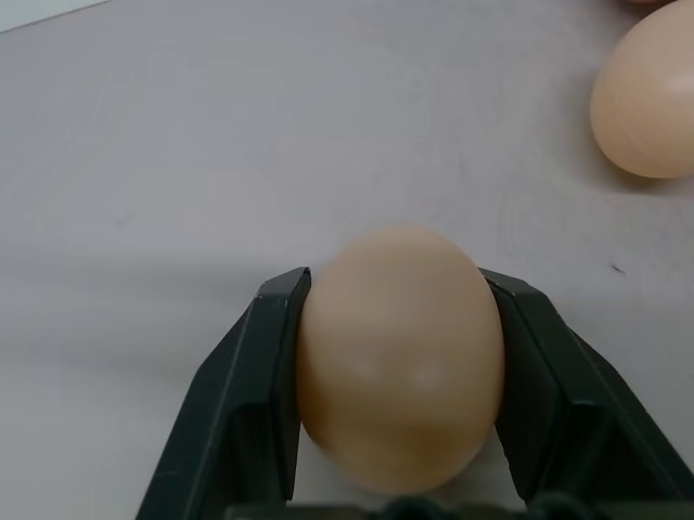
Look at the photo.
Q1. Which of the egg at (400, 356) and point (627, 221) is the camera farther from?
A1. point (627, 221)

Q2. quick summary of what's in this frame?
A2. A dark gripper has its two jaws around an egg over a pale surface, with another egg partly in view at the upper right.

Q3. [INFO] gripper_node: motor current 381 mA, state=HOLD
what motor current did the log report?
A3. The log reported a motor current of 381 mA.

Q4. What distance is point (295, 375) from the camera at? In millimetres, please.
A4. 73

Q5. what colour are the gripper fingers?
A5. black or very dark

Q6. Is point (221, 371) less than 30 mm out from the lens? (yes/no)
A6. No

